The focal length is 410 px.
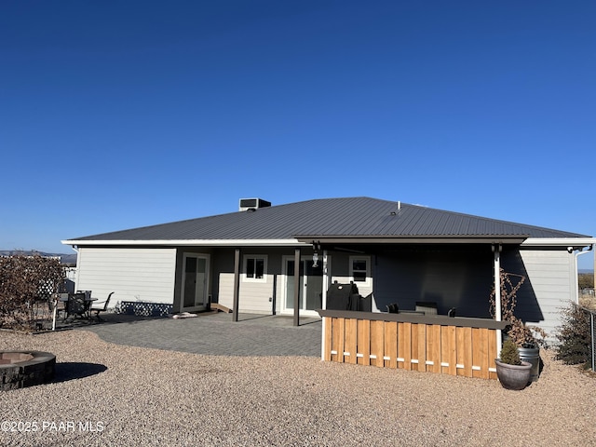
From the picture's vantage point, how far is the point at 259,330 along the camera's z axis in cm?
1095

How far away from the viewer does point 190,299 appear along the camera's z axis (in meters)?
14.5

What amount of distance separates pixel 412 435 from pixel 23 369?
491 centimetres

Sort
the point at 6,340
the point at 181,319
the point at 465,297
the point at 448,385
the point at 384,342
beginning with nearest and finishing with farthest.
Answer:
the point at 448,385
the point at 384,342
the point at 6,340
the point at 465,297
the point at 181,319

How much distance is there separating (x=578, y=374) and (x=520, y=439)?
385 centimetres

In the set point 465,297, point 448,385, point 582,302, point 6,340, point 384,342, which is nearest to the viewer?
point 448,385

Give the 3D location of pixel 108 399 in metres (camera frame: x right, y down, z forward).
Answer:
(-2.32, 2.15, 5.02)

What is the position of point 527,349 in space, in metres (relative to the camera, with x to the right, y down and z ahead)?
(3.69, 2.03, 6.59)

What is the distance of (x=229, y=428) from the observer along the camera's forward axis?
13.6 feet

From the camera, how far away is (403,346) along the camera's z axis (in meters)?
7.16

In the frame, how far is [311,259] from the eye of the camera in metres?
13.7

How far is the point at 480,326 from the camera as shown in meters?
6.72

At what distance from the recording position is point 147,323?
39.4ft

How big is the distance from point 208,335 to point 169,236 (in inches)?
212

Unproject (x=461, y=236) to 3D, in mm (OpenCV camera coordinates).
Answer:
(2886, 222, 7234)

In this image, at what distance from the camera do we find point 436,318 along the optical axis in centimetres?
700

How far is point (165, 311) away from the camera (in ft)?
45.1

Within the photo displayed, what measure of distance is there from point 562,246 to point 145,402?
9.33m

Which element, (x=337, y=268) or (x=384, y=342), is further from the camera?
(x=337, y=268)

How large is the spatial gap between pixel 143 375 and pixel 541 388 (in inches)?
235

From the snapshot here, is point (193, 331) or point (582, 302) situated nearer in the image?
point (193, 331)

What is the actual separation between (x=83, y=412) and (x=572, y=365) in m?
8.25

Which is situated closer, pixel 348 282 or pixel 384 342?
pixel 384 342
